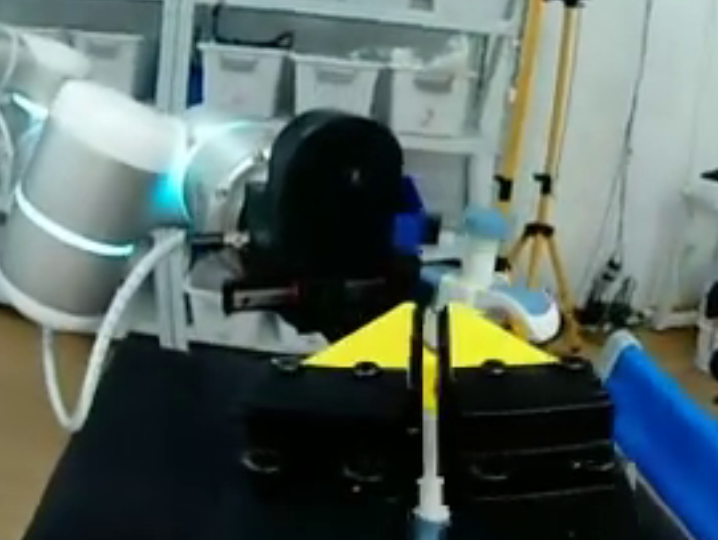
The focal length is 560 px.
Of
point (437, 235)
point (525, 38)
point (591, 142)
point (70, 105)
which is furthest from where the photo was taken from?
point (591, 142)

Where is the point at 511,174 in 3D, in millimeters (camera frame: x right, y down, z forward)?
(517, -316, 1832)

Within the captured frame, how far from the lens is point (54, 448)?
1537 millimetres

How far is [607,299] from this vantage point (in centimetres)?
271.3

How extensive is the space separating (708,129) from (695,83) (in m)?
0.269

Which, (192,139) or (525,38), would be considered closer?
(192,139)

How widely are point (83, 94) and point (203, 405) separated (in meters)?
0.515

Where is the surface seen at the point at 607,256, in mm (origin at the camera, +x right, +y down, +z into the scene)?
(1253, -21, 2680)

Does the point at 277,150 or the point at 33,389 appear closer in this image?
the point at 277,150

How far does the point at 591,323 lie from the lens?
2.675 meters

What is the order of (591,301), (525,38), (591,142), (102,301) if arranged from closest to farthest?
1. (102,301)
2. (525,38)
3. (591,142)
4. (591,301)

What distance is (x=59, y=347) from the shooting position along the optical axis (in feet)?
6.673

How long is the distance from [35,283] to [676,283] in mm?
2999

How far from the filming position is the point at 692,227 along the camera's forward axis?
2629mm

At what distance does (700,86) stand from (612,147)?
633 mm

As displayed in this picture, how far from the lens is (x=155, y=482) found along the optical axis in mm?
595

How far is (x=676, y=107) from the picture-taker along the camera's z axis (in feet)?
7.979

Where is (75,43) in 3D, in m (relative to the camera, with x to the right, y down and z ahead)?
(-1.052, -0.728, 1.728)

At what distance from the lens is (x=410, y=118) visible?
1815mm

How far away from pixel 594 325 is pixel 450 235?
1.053 meters

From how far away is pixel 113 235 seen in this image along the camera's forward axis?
0.360m

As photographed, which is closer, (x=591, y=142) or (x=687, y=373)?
(x=687, y=373)

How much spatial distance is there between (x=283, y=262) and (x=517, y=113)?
1.640m
